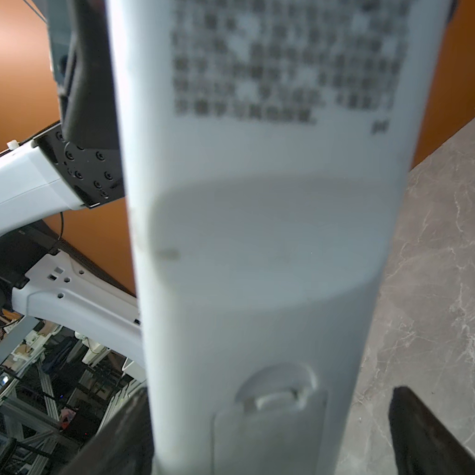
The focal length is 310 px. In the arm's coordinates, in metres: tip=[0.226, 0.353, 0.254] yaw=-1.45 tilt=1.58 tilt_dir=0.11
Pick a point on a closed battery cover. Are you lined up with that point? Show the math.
Closed battery cover: at (270, 441)
Spot straight below the gripper: below the picture
Offset right in the picture ≈ 0.012 m
Offset up in the picture ≈ -0.024 m (measured parallel to the ground, though from here the point appears above the landing spot)
Picture right, in the arm's axes = (cos(yaw), sin(yaw)) = (cos(-1.45), sin(-1.45)) = (0.121, -0.993)
Picture up, in the arm's axes = (-sin(yaw), cos(yaw)) = (0.993, 0.121)
Move = offset right * picture right + offset up * picture up = 0.012 * (0.121, -0.993) + (-0.024) * (0.993, 0.121) = (-0.022, -0.015) m
Target = tip + move = (0.226, 0.353) + (-0.022, -0.015) = (0.204, 0.338) m
Distance to move = sqrt((-0.022)^2 + (-0.015)^2) = 0.027 m
Lined up (within 0.02 m)? 0.027 >= 0.02, so no
